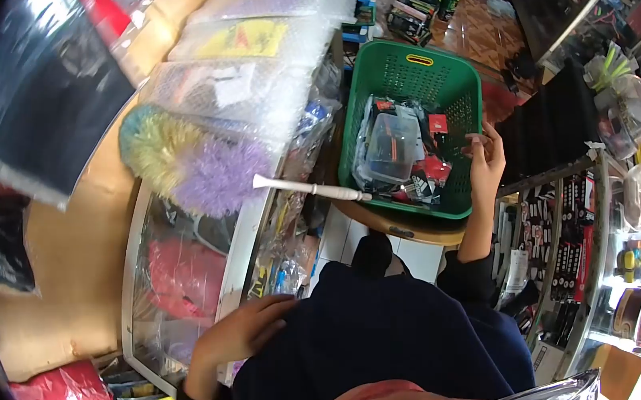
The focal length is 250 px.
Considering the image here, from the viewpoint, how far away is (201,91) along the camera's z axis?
0.37 metres

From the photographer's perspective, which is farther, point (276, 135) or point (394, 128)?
point (394, 128)

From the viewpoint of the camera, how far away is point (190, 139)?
1.204 ft

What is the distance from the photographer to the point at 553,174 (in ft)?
1.73

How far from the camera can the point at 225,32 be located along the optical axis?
404mm

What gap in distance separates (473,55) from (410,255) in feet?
4.09

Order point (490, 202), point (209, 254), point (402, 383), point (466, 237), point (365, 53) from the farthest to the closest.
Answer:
point (365, 53), point (209, 254), point (466, 237), point (490, 202), point (402, 383)

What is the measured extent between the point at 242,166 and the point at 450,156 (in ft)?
2.56

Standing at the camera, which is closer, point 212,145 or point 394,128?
point 212,145

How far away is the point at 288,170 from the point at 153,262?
1.206 feet

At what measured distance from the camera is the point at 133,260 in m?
0.41

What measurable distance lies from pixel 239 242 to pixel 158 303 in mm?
260

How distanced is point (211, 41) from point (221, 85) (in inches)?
6.12

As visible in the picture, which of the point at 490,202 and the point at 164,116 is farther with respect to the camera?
the point at 164,116

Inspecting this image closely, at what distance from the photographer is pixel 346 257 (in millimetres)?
1337

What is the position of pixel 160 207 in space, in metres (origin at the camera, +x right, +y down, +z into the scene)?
(-0.378, 0.019, 0.495)

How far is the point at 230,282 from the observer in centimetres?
38.6

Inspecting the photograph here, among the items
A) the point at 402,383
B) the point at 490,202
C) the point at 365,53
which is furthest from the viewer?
the point at 365,53

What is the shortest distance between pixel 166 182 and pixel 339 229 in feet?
3.71

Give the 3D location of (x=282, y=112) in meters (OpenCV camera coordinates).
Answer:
(-0.064, -0.144, 0.383)

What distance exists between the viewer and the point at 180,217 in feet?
1.45

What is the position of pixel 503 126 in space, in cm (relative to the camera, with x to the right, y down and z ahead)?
(91.0, -37.2, 94.3)

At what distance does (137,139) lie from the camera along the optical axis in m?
0.34
